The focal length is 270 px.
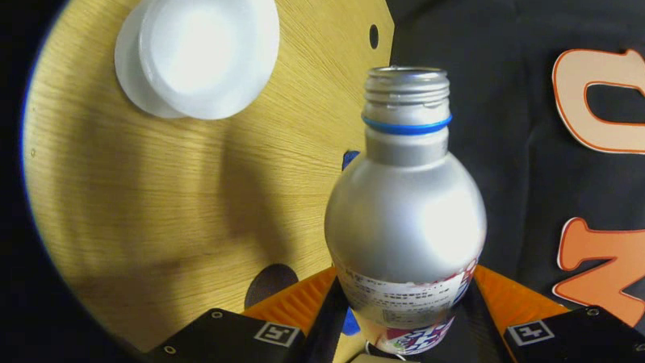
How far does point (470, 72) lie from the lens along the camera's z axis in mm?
382

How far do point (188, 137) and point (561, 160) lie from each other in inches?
19.79

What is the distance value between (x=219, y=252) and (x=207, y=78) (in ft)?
0.490

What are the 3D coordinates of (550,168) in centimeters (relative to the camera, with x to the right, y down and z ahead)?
(36.6, -1.2, 30.0)

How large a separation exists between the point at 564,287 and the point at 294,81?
21.47 inches

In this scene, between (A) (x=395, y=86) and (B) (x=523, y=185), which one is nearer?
(A) (x=395, y=86)

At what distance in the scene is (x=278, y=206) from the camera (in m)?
0.263

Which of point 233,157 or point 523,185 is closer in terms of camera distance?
point 233,157

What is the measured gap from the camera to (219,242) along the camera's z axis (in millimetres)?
202

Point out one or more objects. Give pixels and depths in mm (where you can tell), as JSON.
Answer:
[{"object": "teacup", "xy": [207, 39]}, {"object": "coaster", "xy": [271, 283], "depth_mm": 248}, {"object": "silver water bottle", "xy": [406, 209]}]

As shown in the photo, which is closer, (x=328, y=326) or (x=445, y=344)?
(x=328, y=326)

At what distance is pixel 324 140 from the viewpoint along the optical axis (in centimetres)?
32.5

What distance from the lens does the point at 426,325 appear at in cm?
9.9

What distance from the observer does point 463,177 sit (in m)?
0.077

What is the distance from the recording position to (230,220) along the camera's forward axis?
0.212m

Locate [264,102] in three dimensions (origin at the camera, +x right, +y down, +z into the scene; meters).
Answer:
(-0.059, -0.081, 0.231)

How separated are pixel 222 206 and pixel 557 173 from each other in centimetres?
47.0

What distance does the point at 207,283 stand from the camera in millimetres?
186
